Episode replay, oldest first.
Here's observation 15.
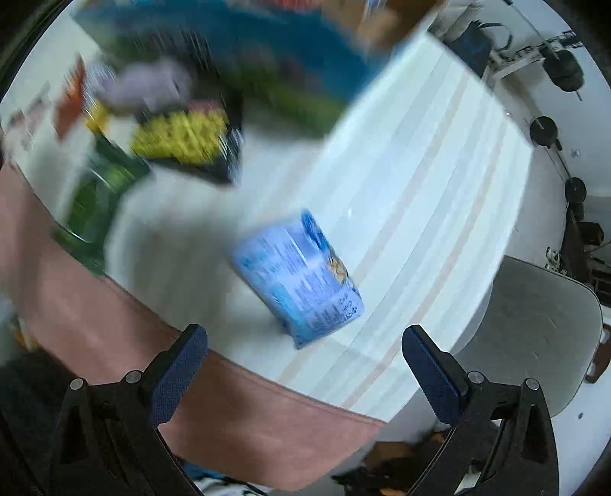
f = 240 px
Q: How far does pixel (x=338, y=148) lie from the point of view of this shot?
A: 18.6 cm
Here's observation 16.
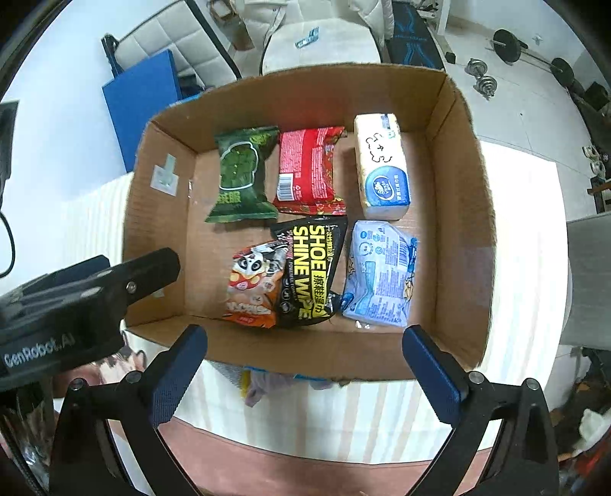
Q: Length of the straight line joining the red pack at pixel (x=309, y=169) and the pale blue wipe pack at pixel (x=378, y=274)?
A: 12.4 cm
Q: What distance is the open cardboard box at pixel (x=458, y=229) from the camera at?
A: 17.7 cm
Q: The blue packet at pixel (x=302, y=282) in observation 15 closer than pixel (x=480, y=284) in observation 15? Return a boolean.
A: True
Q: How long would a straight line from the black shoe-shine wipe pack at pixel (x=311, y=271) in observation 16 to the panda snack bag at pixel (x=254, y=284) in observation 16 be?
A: 5.8 cm
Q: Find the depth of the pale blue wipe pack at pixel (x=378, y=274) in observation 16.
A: 19.7 cm
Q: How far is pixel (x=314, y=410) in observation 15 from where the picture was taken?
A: 22.7 cm
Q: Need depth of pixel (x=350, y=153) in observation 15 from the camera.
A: 18.7 cm
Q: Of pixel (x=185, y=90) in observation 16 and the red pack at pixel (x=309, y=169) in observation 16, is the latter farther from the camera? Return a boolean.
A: False
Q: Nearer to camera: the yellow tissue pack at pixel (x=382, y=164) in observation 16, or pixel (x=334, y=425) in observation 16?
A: The yellow tissue pack at pixel (x=382, y=164) in observation 16
